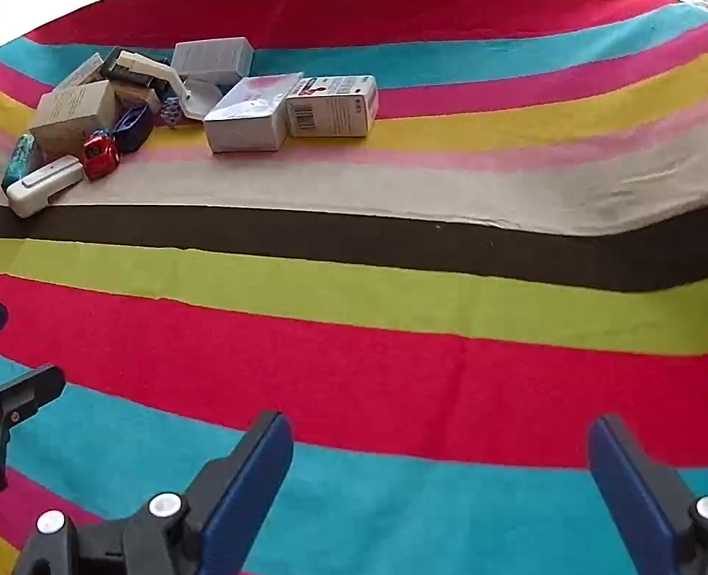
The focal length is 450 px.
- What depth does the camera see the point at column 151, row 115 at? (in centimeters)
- 42.5 cm.
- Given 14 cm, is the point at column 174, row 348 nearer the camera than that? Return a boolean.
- False
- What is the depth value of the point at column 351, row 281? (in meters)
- 0.253 m.
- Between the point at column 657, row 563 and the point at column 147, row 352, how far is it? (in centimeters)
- 25.0 cm.
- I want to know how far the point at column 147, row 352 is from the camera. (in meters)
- 0.236 m.
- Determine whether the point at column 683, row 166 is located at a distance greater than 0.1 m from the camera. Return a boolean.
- True
